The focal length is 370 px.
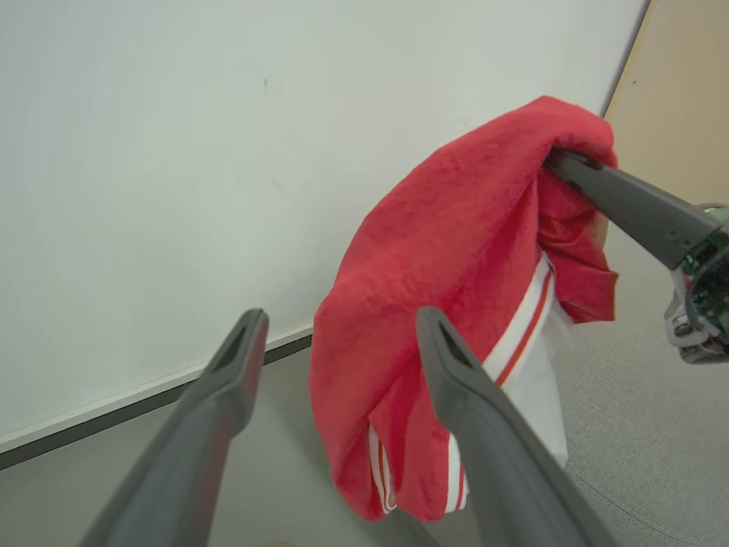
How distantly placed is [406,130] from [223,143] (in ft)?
1.440

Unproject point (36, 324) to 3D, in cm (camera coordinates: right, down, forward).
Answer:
(-49.0, 7.5, 50.0)

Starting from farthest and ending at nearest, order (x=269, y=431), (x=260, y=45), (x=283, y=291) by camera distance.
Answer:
(x=283, y=291) → (x=269, y=431) → (x=260, y=45)

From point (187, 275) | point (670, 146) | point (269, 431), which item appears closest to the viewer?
point (187, 275)

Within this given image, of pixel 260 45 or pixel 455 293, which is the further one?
pixel 260 45

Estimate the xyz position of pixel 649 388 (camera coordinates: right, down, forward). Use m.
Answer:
(0.342, 0.138, 0.456)

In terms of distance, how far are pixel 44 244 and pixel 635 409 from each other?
778mm

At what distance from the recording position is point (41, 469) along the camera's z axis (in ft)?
1.832

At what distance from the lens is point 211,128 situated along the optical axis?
22.32 inches

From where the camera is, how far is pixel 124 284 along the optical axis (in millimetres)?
572

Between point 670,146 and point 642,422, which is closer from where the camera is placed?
point 642,422

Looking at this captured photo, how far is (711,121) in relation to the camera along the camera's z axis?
1.269 m

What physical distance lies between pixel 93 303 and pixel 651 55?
1819mm

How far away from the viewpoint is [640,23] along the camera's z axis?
4.485ft

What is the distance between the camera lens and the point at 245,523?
56.3 cm

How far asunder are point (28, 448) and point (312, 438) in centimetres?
50.3

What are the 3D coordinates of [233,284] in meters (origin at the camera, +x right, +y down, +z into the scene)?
(-0.262, 0.022, 0.721)

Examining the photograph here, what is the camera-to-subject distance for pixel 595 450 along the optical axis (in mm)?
392

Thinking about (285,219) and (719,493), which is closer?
(719,493)

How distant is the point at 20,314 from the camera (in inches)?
18.97

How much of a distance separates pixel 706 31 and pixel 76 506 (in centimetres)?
204.2

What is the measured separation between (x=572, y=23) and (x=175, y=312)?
134.8 centimetres

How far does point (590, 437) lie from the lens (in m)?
0.402
